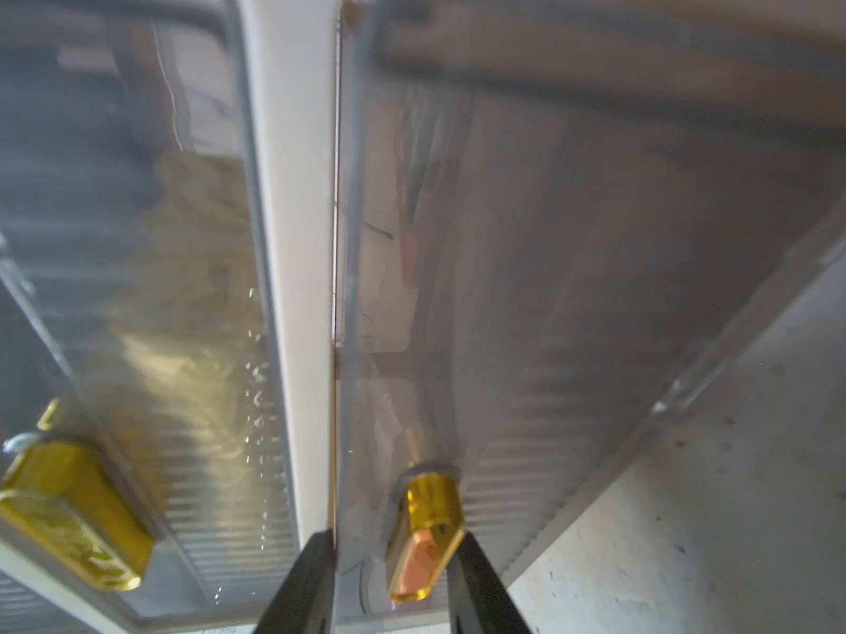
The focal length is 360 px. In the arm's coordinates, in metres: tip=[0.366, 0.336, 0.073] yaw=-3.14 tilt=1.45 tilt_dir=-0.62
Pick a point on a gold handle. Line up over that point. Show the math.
Gold handle: at (430, 527)
Going straight down, the gripper lands at: (396, 536)
Offset right in the picture ≈ 0.013 m
Offset up in the picture ≈ 0.006 m
Picture right, in the arm's axes = (cos(yaw), sin(yaw)) = (cos(-3.14), sin(-3.14)) = (-1.000, -0.002)
Picture up, in the arm's axes = (-sin(yaw), cos(yaw)) = (0.002, -1.000)
Move = offset right × picture right + offset up × picture up = 0.013 × (-1.000, -0.002) + 0.006 × (0.002, -1.000) = (-0.013, -0.006) m
Goal = tip + move = (0.366, 0.336) + (-0.013, -0.006) = (0.353, 0.330) m
Length of the move = √((-0.013)² + (-0.006)²) = 0.014 m
Already lined up (within 0.02 m)? 0.014 < 0.02, so yes
